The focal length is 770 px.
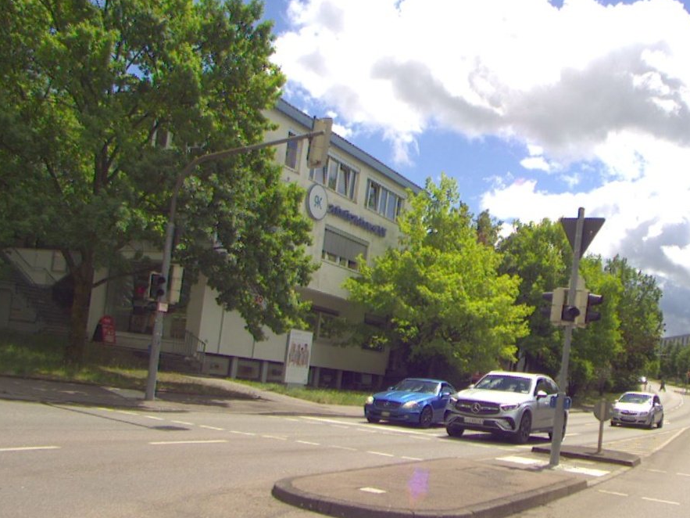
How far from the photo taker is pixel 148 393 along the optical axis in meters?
17.9

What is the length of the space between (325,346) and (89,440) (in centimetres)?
2656

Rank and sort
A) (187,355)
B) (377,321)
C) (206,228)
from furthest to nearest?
(377,321) > (187,355) > (206,228)

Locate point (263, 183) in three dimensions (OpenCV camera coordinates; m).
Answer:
(-2.24, -2.01, 22.79)

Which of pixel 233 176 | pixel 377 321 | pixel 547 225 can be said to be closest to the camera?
pixel 233 176

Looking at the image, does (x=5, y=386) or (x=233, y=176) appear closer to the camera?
(x=5, y=386)

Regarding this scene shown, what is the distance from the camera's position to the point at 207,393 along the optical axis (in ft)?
70.0

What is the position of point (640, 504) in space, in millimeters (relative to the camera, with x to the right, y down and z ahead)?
(3817, 3027, 9342)

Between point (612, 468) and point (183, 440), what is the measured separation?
743 centimetres

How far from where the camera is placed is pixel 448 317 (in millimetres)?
33173

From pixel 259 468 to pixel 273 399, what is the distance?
49.6 ft

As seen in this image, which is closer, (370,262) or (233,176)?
(233,176)

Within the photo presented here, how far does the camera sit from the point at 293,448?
11.7 meters

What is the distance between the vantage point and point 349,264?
36611 mm

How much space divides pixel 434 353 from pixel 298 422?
17.9 meters

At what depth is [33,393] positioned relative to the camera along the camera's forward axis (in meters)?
16.6

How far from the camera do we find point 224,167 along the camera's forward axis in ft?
65.7

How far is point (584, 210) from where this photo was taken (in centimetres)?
1312

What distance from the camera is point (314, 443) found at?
13.0 metres

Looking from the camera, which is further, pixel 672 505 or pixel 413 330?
pixel 413 330

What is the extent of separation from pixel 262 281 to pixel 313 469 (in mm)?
15381

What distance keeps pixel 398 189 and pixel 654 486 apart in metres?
29.6

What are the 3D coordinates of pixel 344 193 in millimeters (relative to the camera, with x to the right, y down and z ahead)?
(47, -2903, 37234)
